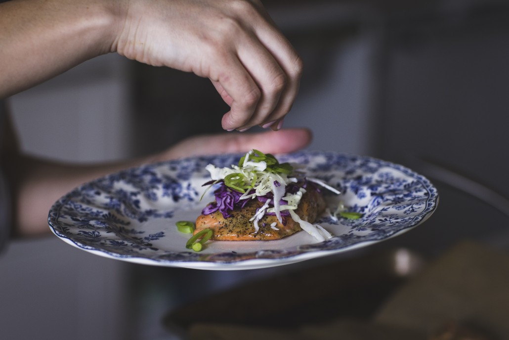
depth of the spot at [160, 180]	66.2 cm
farther from camera (the salmon fillet @ [265, 230] vs the spot at [13, 204])	the spot at [13, 204]
depth at the spot at [25, 38]	52.5 cm
3D distance between the spot at [160, 180] and the salmon fillet @ [265, 230]	12.4 cm
depth to the spot at [34, 186]	79.3 cm
measured distance the spot at [13, 204] to the spot at [25, 38]	30.1 cm
